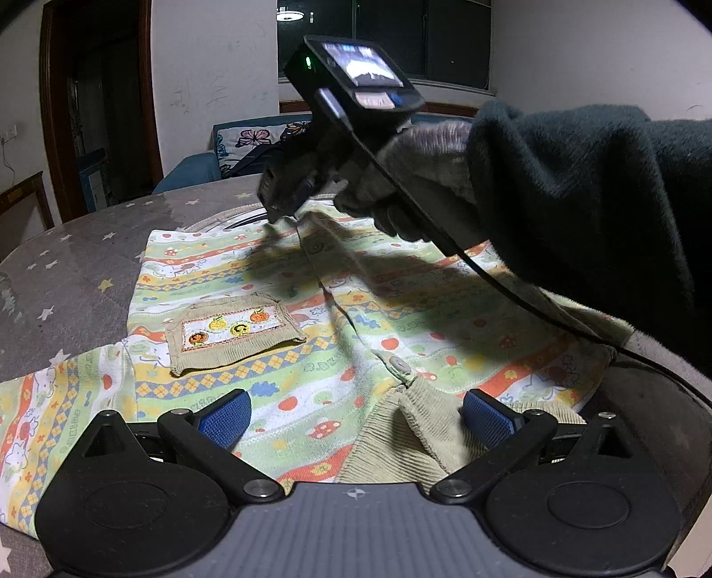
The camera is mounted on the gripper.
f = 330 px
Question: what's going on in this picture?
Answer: someone in a dark sleeve and grey glove is holding a black handheld device with a cable over a children's-print shirt laid out flat, with a gripper's two jaws in the foreground.

Question: Which is the more distant of point 621,387 and point 144,70?
Answer: Probably point 144,70.

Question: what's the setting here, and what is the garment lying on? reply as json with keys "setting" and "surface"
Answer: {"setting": "indoor room with pale walls", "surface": "dark grey cover with a star pattern"}

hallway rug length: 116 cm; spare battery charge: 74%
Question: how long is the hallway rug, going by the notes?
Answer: 116 cm

Question: For this image, determine the depth of point 529,94.
Answer: About 212.3 centimetres from the camera.

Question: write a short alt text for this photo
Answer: a colourful patterned button-up garment lies spread out while a gloved hand holds a device with a screen over it.

Question: Tell me the distance from the camera to the knit chest pocket at 232,331.
Answer: Roughly 20.0 centimetres.

